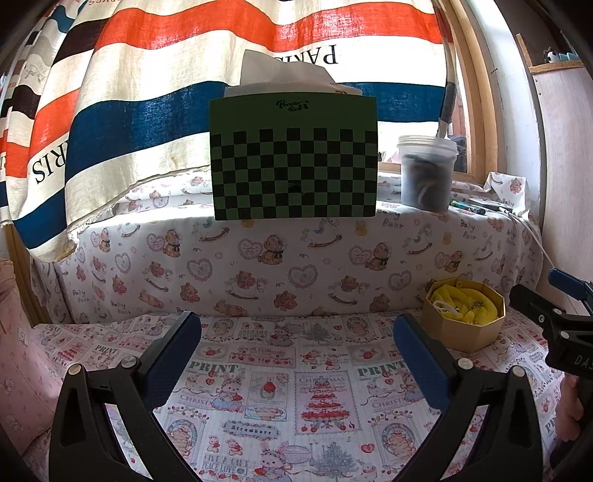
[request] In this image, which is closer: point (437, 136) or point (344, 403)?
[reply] Checking point (437, 136) against point (344, 403), the one with less depth is point (344, 403).
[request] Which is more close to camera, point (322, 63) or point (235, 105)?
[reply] Of point (322, 63) and point (235, 105), the shallower in depth is point (235, 105).
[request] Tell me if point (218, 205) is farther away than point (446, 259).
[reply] No
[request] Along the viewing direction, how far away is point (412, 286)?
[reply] From the lens, point (412, 286) is about 288 mm away.
